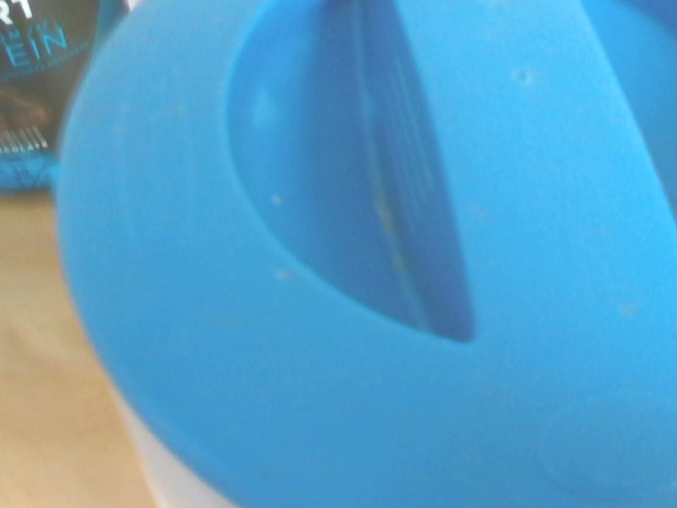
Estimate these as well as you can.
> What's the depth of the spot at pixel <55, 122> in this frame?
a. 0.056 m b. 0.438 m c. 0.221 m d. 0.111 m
b
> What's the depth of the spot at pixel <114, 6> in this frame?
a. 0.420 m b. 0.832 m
a
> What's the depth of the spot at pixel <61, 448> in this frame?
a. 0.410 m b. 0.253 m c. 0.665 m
a
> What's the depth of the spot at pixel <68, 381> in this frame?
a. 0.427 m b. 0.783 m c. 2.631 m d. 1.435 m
a
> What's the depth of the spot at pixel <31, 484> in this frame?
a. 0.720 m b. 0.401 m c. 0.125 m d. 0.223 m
b
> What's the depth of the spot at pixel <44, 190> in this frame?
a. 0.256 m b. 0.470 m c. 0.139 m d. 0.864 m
b
